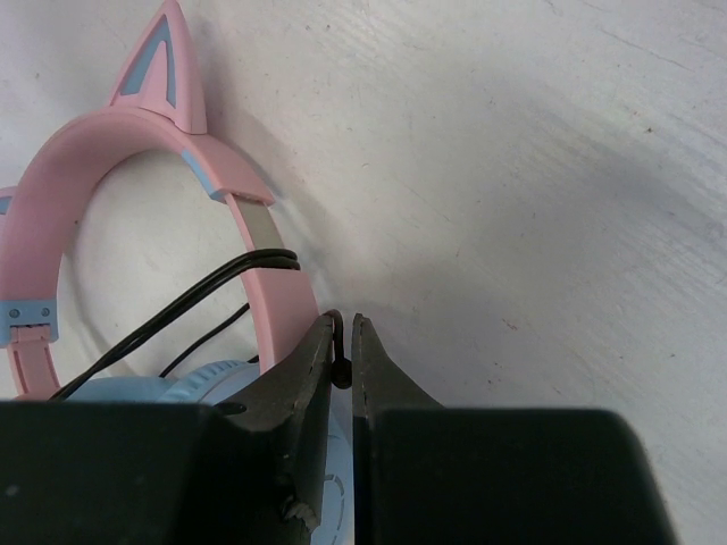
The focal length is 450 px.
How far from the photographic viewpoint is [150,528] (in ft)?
0.09

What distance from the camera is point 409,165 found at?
0.499ft

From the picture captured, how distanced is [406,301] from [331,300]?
1.24 inches

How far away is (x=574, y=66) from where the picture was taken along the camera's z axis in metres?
0.13

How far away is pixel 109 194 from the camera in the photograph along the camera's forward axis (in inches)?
8.87

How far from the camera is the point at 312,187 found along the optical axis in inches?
6.72

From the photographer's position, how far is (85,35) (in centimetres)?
21.5

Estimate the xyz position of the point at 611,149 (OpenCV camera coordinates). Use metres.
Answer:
(0.070, -0.037, 0.125)

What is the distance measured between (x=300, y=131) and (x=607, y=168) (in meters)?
0.11

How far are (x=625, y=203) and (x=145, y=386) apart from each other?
19.6 cm

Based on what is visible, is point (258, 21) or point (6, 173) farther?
point (6, 173)

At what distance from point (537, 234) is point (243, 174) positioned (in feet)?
0.34

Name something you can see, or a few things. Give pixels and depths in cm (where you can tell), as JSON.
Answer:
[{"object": "cable", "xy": [342, 366]}, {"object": "headband", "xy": [68, 170], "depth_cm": 20.8}]

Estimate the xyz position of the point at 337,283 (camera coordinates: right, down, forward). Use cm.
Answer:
(-1.0, 0.2, 17.2)

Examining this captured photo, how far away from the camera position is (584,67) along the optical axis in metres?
0.12

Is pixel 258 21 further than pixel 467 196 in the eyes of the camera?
Yes

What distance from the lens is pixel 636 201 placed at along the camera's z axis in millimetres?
124

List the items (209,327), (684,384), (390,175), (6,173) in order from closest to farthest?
(684,384) → (390,175) → (209,327) → (6,173)
